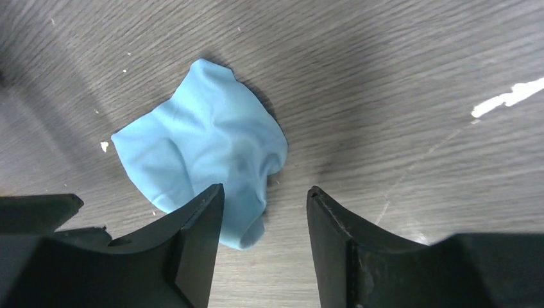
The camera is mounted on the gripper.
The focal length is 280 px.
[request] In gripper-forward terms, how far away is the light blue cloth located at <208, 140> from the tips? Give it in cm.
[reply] about 2.2 cm
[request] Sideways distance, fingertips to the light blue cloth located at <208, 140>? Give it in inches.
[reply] left by 1.2 in
